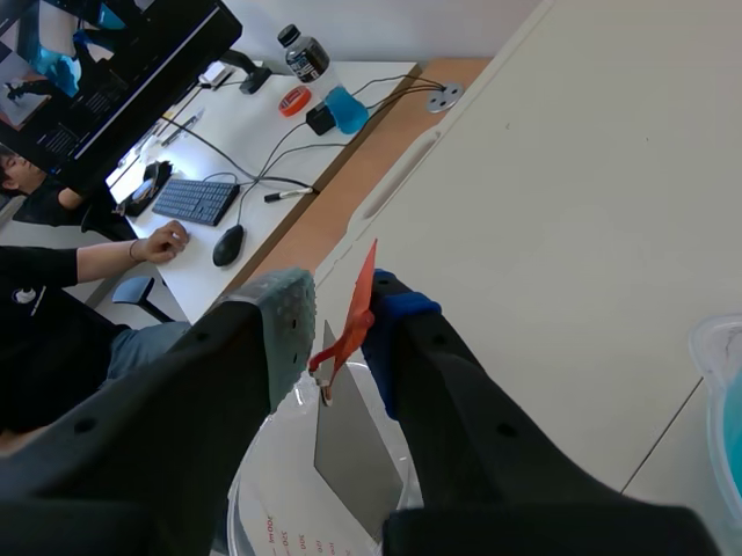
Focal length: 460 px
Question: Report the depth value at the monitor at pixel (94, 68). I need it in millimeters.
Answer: 1042 mm

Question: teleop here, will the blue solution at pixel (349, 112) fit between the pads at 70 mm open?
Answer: yes

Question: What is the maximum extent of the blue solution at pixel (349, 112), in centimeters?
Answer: 8.8 cm

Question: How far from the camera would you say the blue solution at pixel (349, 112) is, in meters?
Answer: 0.895 m

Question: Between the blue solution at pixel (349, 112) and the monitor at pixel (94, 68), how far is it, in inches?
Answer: 25.3 in

